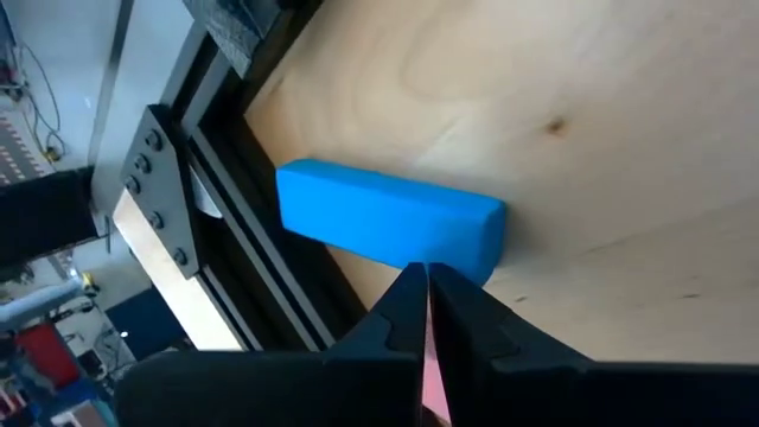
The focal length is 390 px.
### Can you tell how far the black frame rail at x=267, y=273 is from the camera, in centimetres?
15.4 cm

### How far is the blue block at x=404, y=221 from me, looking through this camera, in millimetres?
112 mm

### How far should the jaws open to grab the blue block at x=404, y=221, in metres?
0.027 m

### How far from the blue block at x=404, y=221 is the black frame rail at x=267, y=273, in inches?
2.8 in

